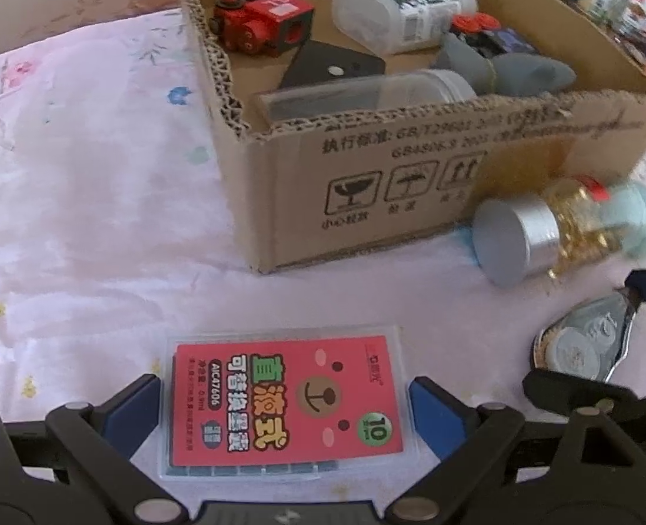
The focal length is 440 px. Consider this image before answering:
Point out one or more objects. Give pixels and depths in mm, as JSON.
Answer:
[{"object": "red label", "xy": [285, 401], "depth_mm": 139}, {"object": "cardboard box", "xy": [409, 165], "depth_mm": 152}]

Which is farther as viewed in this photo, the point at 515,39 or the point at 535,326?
the point at 515,39

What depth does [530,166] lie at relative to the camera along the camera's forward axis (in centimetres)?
17.9

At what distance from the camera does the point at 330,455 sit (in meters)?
0.13

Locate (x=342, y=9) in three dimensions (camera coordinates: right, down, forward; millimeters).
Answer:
(16, -171, 263)

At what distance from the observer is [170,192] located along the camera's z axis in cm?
20.0

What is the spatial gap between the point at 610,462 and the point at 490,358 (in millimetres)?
101

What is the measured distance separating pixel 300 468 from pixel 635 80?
28.1cm

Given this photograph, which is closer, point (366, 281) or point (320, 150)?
point (320, 150)

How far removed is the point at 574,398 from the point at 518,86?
0.486 feet

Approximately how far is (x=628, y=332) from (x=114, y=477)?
0.22 meters

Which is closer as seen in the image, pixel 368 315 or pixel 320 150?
pixel 320 150

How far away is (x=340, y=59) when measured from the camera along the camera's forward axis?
23.0cm

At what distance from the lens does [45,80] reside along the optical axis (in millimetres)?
245

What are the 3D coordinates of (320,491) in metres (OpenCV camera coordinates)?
(0.000, 0.078, 0.135)

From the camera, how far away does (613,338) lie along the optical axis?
0.17m

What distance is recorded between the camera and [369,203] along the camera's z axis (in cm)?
16.3

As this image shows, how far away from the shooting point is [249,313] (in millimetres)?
172
